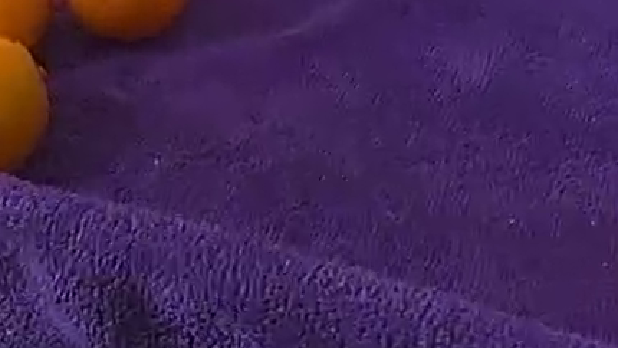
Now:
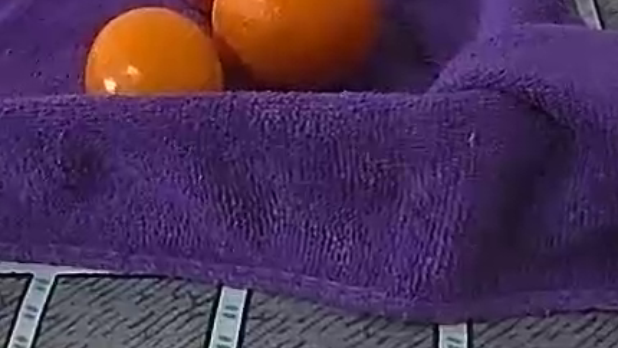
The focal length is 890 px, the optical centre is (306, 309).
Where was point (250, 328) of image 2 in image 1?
out of view
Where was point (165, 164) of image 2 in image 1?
out of view
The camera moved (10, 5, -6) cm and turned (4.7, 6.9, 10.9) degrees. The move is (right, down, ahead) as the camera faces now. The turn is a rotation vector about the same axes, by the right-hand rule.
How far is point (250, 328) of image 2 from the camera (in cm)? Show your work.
In image 1: out of view, so can't triangulate
Depth ≈ 16.7 cm
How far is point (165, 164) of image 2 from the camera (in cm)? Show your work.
In image 1: out of view, so can't triangulate
Depth ≈ 16.4 cm
